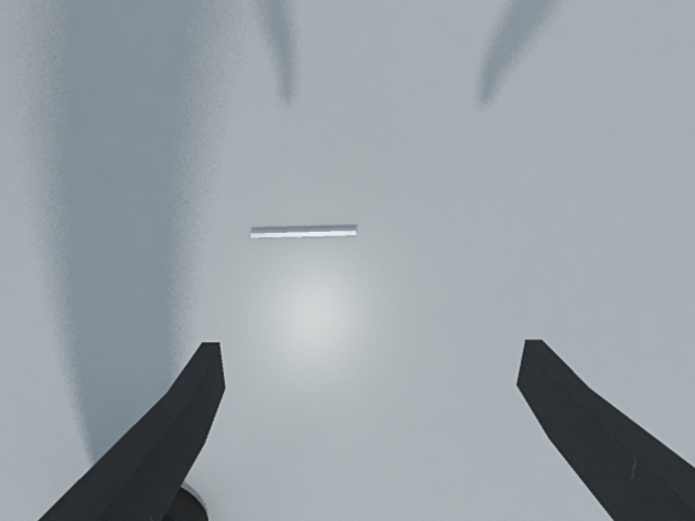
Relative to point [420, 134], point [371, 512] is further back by 10.0 centimeters.
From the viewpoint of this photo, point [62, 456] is 29.3 centimeters away.
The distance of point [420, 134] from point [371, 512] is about 27.5 centimeters.
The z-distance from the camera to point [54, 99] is 20.9 centimeters.
